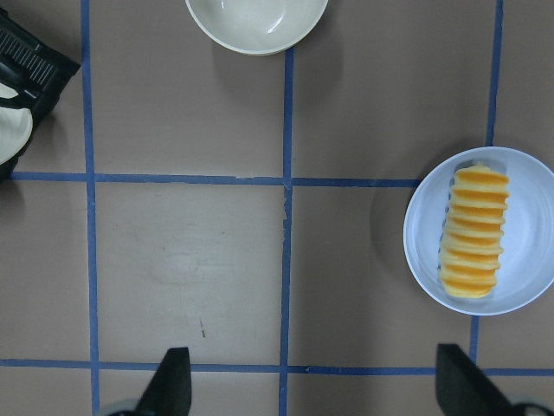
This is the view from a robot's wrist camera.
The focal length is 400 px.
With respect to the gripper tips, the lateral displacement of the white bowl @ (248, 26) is 5.0 centimetres to the left.
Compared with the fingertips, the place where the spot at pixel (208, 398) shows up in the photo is lower.
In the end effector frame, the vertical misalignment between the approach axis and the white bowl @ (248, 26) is 23.1 centimetres up.
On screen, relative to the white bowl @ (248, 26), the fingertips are lower.
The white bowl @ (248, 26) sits 45.8 centimetres from the camera.
